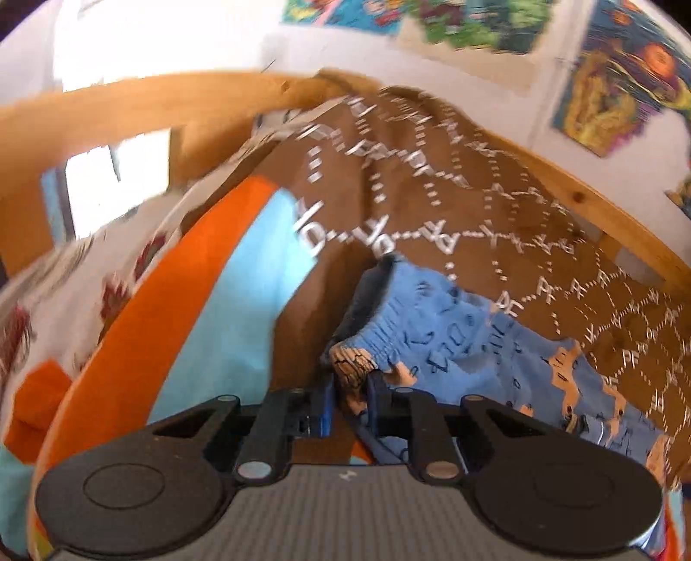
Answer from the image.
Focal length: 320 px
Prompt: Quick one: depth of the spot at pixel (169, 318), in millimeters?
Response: The depth is 115 mm.

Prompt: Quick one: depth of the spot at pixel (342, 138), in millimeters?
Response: The depth is 231 mm.

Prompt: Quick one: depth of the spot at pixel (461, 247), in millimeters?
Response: The depth is 260 mm.

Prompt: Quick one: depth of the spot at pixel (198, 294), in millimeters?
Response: The depth is 124 mm.

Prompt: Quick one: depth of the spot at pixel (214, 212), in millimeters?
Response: The depth is 141 mm.

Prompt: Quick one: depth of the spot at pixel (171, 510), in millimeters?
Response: The depth is 43 mm.

